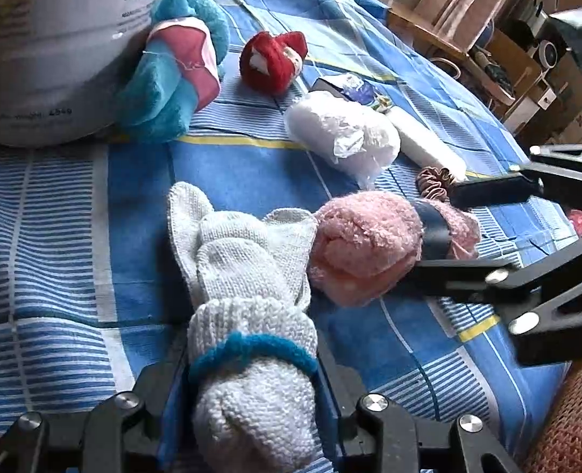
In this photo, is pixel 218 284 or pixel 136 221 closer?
pixel 218 284

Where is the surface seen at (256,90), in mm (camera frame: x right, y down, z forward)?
(-25, -120, 251)

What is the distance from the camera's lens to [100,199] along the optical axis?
0.138m

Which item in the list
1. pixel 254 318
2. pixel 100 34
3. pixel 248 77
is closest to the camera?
pixel 254 318

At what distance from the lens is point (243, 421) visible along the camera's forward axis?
66 mm

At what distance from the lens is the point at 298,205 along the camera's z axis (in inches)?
7.47

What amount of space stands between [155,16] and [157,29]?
22 mm

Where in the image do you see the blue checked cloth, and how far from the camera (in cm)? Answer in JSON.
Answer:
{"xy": [45, 226], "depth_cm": 11.7}

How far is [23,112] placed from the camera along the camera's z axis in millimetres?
118

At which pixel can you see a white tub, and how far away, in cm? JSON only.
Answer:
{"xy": [45, 10], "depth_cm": 8.5}

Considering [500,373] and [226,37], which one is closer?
[500,373]

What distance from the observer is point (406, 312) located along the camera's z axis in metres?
0.173

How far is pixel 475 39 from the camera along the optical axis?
1276mm

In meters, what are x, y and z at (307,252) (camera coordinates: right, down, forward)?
(0.006, 0.006, 0.126)

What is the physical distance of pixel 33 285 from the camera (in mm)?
95

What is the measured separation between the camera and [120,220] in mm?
137

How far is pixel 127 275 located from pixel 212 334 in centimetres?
6.2

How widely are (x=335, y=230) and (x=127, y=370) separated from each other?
9.8cm
